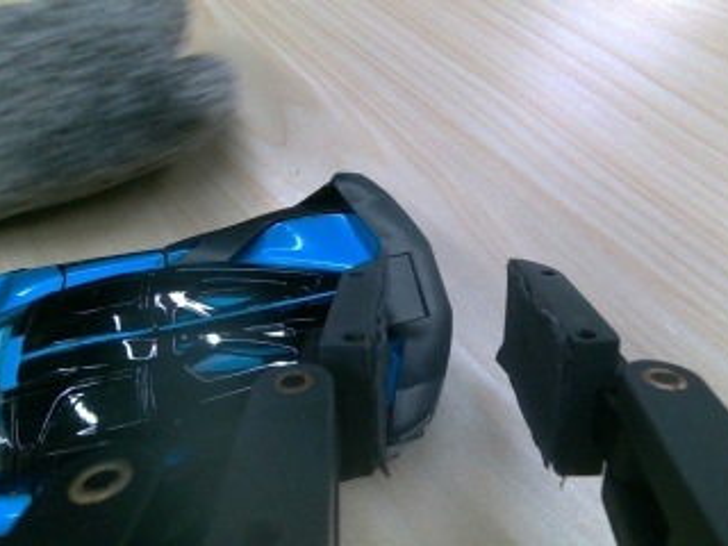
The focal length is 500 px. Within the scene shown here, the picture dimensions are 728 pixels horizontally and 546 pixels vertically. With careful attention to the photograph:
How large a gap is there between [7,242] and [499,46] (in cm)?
19.7

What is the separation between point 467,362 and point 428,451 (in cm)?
2.6

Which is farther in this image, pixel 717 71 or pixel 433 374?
pixel 717 71

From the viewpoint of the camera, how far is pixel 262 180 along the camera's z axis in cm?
17.5

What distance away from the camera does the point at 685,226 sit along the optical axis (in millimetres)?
151

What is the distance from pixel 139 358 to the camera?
92 mm

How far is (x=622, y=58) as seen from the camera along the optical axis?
0.642 feet

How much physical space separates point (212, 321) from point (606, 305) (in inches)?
4.26

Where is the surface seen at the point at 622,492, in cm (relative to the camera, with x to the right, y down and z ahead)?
(3.7, 3.1, 6.8)

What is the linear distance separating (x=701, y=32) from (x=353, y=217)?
0.20 metres

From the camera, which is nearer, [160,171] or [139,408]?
[139,408]

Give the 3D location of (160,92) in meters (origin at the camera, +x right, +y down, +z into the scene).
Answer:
(-0.062, -0.055, 0.156)

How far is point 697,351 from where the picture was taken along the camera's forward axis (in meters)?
0.13

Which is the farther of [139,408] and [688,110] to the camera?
[688,110]

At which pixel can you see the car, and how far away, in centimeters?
[151, 331], 9.5 centimeters

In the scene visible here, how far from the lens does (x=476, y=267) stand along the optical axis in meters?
0.15

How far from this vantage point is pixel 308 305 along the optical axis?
0.317 feet

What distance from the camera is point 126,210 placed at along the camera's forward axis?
0.17 m
